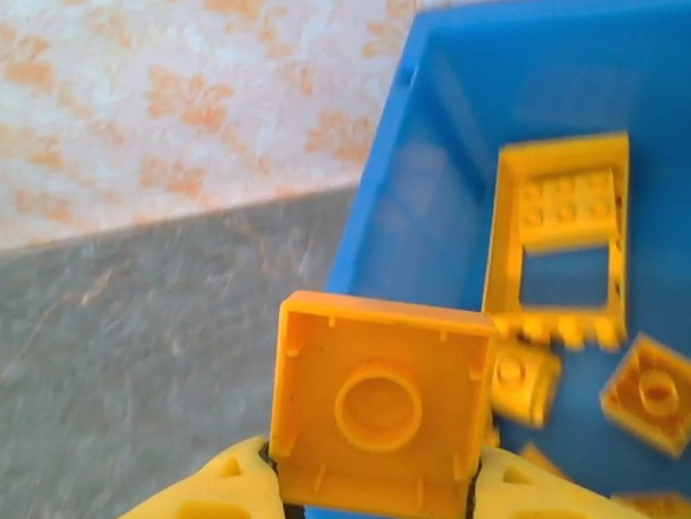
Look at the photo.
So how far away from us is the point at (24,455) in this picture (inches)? 16.4
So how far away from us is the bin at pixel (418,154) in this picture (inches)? 9.4
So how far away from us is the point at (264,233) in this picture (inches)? 15.4
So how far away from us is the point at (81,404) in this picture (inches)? 16.1
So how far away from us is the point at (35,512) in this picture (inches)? 15.3
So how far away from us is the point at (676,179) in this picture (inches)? 10.5
